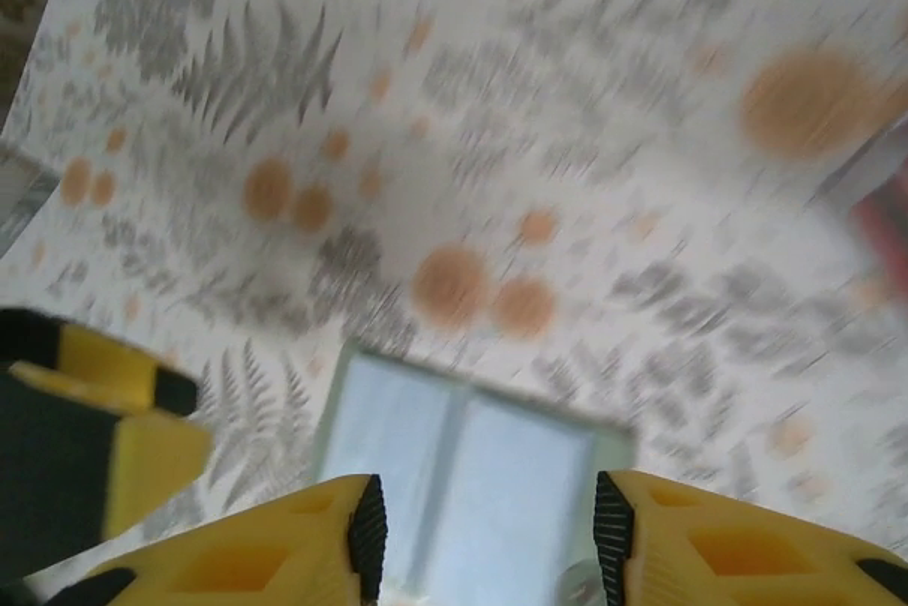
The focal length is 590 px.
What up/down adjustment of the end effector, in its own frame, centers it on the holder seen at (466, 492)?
Down 129 mm.
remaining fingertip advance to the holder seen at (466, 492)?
Approx. 129 mm.
